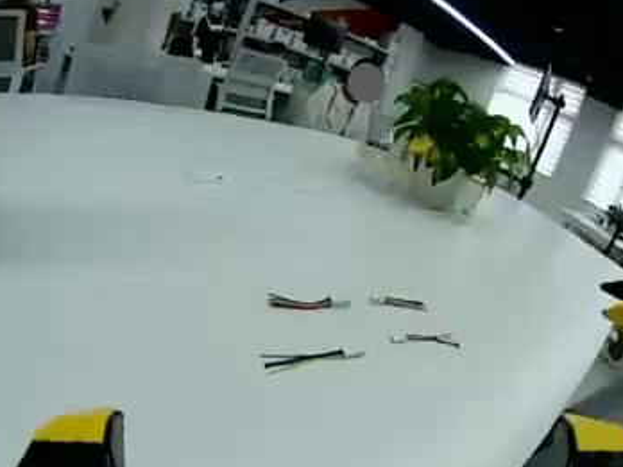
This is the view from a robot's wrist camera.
Relative to the camera, the white desk at 136,265 sits at a depth of 34.3 cm.
The camera is separated from the point at 276,129 by 117.9 cm.
The point at 63,40 lies at roughly 244.0 cm from the camera.
